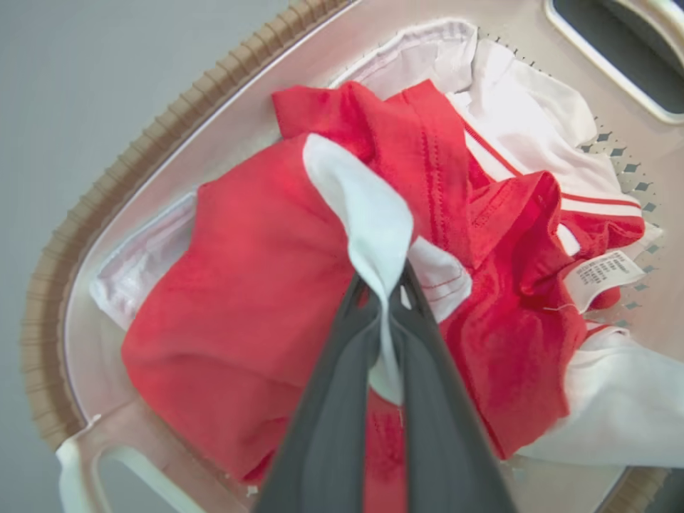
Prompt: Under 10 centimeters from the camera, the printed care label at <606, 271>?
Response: No.

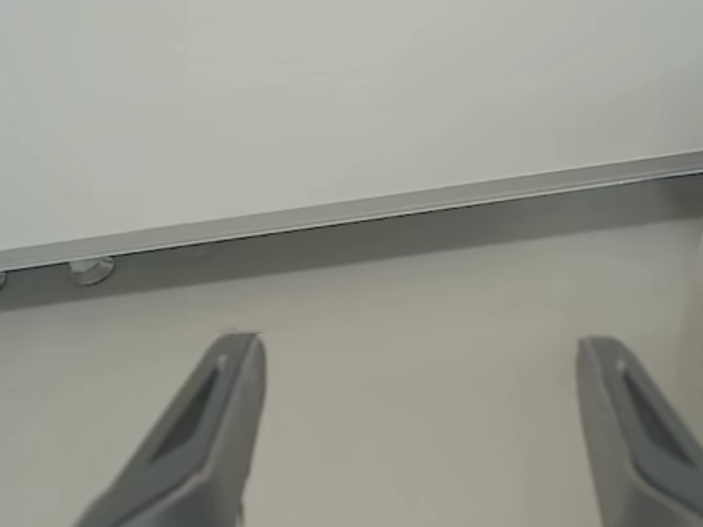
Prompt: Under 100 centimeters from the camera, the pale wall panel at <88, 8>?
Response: Yes.

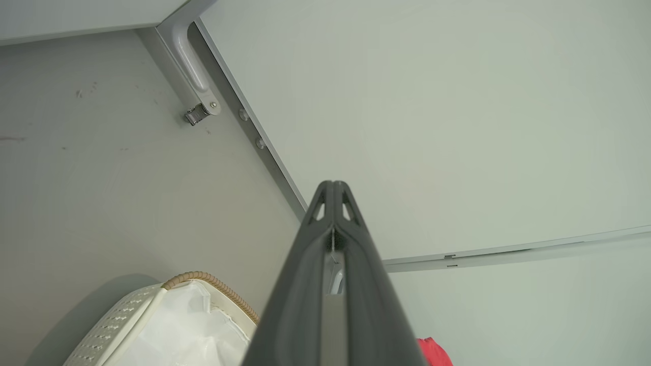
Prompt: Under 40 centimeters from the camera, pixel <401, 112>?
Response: No.

